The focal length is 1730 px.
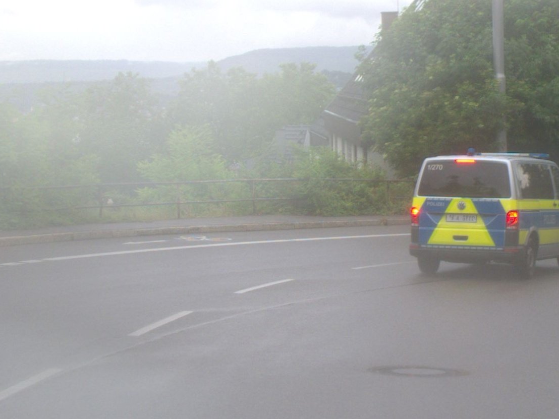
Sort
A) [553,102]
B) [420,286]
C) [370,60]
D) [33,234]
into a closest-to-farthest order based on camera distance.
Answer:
1. [420,286]
2. [33,234]
3. [553,102]
4. [370,60]

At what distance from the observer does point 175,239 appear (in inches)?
1374

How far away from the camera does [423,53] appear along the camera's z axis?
162ft

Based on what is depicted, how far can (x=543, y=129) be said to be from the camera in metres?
48.2

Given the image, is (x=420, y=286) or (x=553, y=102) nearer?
(x=420, y=286)

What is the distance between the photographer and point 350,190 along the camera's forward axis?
42.9 metres

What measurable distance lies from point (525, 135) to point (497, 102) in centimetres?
151

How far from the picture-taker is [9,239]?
31533 millimetres

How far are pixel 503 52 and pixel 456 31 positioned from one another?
2.45m

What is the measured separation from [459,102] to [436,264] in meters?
20.3

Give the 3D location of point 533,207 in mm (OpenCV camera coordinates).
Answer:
(3938, -26, 26822)

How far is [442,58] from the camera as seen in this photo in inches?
1928

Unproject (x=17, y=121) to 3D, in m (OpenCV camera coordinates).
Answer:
(-5.05, -1.68, 33.33)

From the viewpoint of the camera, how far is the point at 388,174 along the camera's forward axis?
5269 centimetres

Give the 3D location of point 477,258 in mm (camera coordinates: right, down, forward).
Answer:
(3045, 749, 26678)

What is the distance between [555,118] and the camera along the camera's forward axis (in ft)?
155

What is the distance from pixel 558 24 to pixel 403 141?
5.84 metres

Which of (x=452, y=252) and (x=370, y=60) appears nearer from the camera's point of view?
(x=452, y=252)

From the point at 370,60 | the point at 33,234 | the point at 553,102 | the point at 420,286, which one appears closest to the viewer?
the point at 420,286

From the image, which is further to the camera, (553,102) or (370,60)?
(370,60)

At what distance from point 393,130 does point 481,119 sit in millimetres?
2716

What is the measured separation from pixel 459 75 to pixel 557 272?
16.4 metres

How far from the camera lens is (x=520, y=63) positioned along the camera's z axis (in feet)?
155
